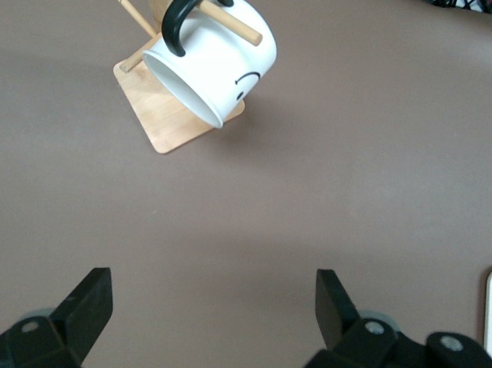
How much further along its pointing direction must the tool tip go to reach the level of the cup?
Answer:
0.124 m
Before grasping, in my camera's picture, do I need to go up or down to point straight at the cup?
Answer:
up
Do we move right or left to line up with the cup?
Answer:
left
